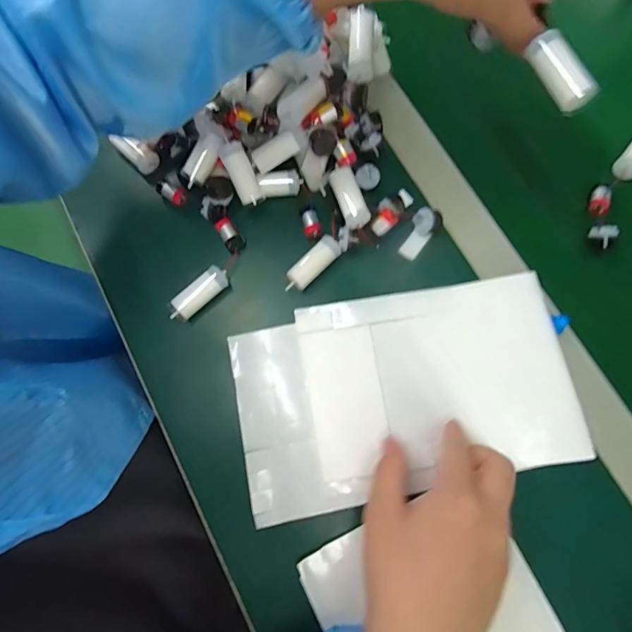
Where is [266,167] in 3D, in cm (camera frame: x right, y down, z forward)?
(-4.3, -12.8, 37.2)

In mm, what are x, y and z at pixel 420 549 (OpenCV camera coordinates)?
(59, 132, 245)

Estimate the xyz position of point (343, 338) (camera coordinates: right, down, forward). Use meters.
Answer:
(0.023, 0.019, 0.362)

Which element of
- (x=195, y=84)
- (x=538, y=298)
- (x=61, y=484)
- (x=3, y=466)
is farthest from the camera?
(x=538, y=298)

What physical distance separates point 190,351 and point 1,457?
0.17 metres

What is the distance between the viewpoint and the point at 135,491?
0.28m

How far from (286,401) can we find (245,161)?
0.661 feet

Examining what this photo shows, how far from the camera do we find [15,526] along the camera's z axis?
17.9 cm

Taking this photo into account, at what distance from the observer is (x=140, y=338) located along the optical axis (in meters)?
0.35

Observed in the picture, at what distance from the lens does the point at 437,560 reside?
9.42 inches

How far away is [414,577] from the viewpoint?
23.9 centimetres

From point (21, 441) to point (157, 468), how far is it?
4.39 inches

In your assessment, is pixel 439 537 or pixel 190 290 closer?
pixel 439 537

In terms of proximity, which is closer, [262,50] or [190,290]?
[262,50]

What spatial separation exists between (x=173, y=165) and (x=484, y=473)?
366 millimetres

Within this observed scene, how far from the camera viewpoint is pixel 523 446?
13.13 inches

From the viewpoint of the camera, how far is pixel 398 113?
0.41 meters

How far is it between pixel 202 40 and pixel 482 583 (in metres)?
0.34

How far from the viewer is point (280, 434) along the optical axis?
34.5 centimetres

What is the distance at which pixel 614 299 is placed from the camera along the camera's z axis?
54.6cm

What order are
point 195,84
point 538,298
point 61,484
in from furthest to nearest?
point 538,298 > point 195,84 > point 61,484

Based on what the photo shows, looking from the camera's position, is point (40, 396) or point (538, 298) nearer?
point (40, 396)

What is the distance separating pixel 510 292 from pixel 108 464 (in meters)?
0.32
